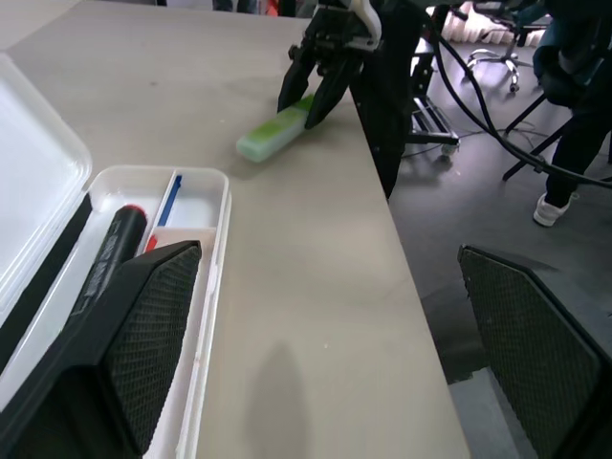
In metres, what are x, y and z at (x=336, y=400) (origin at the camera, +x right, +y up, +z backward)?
(0.015, -0.081, -0.179)

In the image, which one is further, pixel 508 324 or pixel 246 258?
pixel 246 258

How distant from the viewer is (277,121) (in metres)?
0.337

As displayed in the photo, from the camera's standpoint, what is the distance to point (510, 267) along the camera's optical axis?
0.082 metres

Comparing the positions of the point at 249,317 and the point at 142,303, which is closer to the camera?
the point at 142,303

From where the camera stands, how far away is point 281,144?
0.331 m

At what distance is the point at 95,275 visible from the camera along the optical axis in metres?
0.205

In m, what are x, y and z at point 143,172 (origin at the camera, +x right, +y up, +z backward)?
(-0.119, 0.043, -0.279)

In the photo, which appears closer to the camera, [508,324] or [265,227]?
[508,324]

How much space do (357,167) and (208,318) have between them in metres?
0.195

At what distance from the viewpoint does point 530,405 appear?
0.071 m

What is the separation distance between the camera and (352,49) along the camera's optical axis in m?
0.337

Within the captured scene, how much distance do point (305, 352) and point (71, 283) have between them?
0.139 m

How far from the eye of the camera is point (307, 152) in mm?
340

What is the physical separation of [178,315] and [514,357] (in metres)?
0.072

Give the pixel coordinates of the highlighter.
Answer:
[272,133]

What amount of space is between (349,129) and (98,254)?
0.260m

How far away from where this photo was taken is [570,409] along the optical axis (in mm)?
62
